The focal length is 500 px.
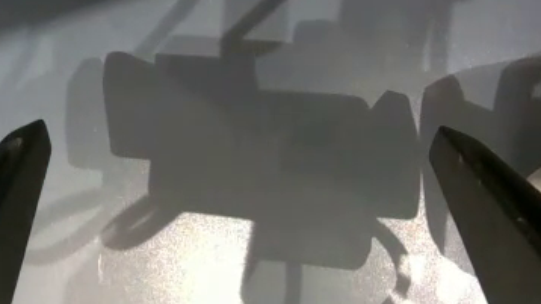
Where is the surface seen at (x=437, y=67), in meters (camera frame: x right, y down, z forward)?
(0.049, -0.025, 0.156)

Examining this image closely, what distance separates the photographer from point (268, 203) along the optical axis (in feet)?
0.538

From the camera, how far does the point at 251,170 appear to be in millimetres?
163

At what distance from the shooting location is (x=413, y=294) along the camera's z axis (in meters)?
0.165

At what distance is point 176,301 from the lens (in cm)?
16.9

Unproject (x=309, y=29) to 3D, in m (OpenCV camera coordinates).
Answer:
(0.011, -0.038, 0.157)

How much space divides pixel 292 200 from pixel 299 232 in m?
0.011

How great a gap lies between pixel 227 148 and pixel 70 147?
0.178 ft

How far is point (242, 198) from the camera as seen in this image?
0.164 m

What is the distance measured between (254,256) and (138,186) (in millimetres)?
45

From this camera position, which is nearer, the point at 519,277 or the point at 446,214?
the point at 519,277

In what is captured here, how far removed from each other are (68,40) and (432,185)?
0.413 ft

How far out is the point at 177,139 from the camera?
0.163 m

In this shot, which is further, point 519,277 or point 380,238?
point 380,238

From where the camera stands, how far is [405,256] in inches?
6.45

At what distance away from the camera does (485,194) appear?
106mm

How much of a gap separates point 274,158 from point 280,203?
15 mm

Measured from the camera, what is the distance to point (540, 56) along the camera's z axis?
155 millimetres

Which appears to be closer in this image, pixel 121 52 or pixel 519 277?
pixel 519 277

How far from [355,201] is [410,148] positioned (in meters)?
0.023

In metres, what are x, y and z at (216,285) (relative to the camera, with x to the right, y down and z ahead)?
(-0.018, 0.045, 0.168)
